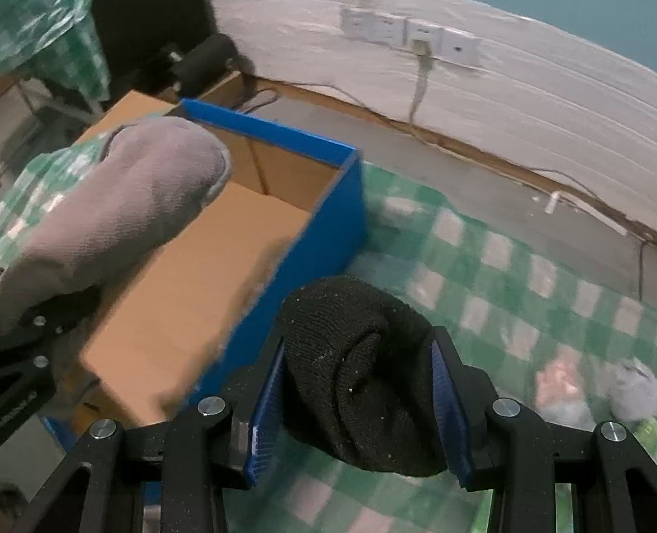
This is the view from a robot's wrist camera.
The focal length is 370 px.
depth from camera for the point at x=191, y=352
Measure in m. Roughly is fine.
About 0.33 m.
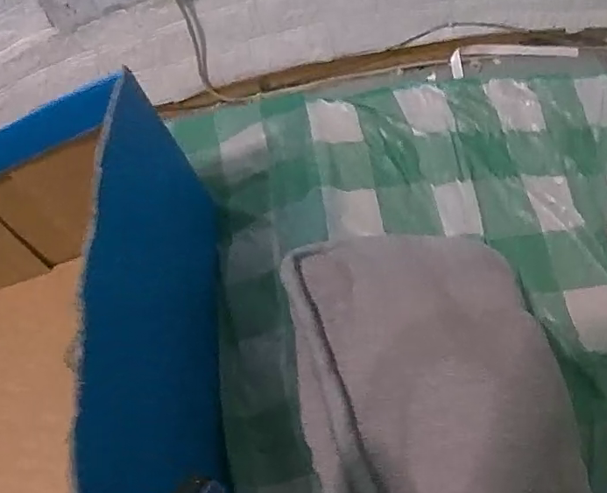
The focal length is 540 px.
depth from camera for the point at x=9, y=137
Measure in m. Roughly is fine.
About 0.24 m.
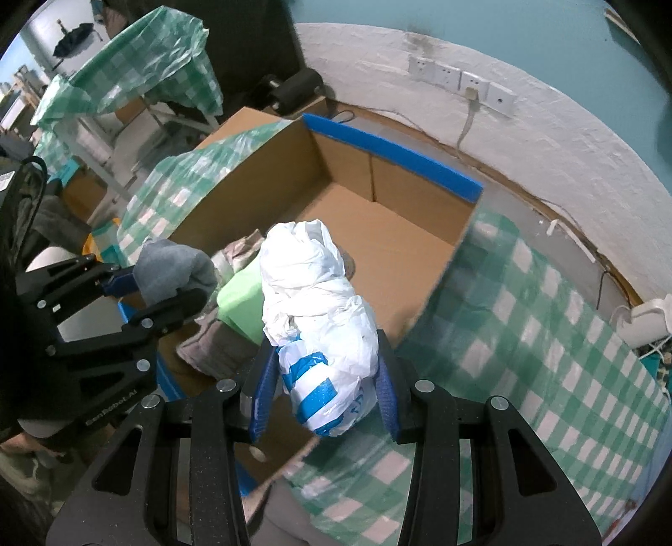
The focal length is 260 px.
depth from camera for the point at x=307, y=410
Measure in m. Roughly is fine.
About 0.09 m.
